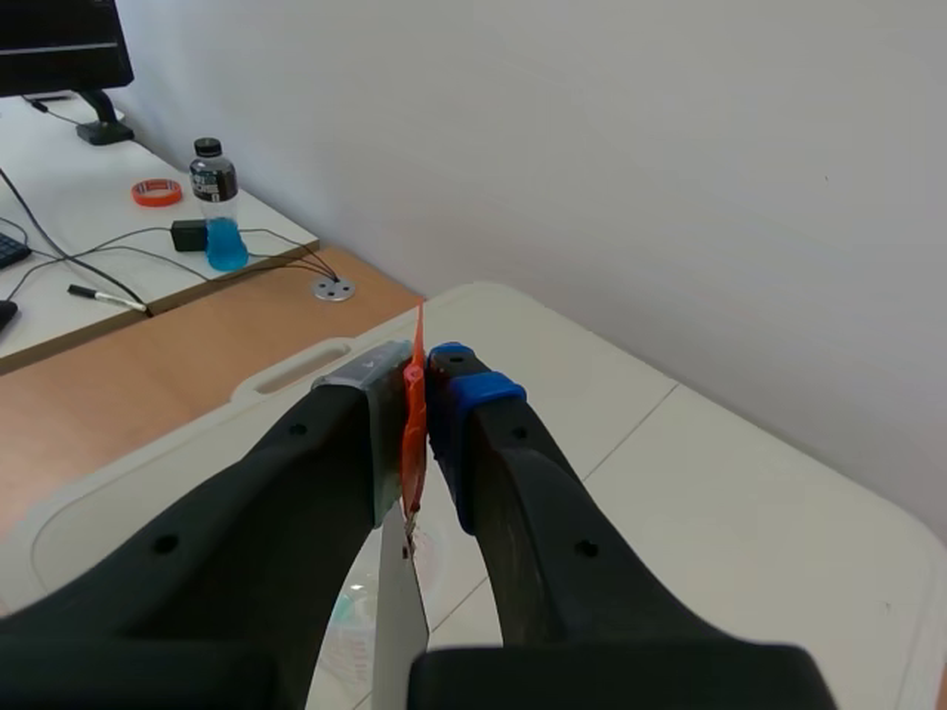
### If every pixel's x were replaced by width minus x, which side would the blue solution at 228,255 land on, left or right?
Right

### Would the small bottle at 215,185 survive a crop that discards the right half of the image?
Yes

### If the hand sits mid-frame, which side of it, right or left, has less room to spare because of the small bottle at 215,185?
Left

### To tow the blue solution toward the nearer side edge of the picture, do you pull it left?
Yes

